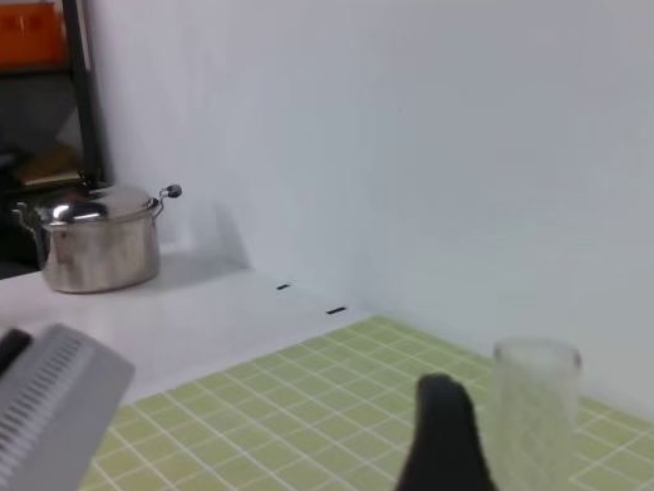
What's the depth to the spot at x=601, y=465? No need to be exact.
700 mm
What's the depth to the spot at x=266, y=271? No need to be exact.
1317 mm
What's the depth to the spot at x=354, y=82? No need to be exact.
1037 mm
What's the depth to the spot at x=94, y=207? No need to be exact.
1281 mm
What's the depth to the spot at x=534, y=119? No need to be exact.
817 mm
